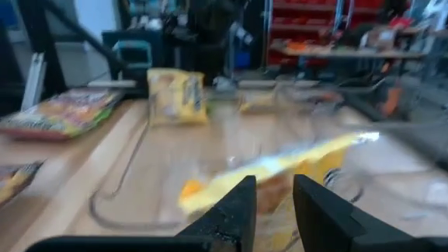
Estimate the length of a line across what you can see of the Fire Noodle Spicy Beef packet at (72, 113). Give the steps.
Actual size ~ 22.7 cm
Opposite edges: (14, 137), (120, 94)
Size in pixels = sqrt((120 - 14)**2 + (137 - 94)**2) = 114 px
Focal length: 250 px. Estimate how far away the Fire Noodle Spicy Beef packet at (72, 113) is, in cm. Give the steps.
Depth = focal length * actual size / size in pixels = 250 * 22.7 / 114 = 49.8 cm
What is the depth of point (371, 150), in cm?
47.5
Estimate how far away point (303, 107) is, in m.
0.636
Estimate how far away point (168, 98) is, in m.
0.522
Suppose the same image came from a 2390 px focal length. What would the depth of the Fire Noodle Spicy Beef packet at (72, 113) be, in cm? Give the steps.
Depth = focal length * actual size / size in pixels = 2390 * 22.7 / 114 = 475.9 cm
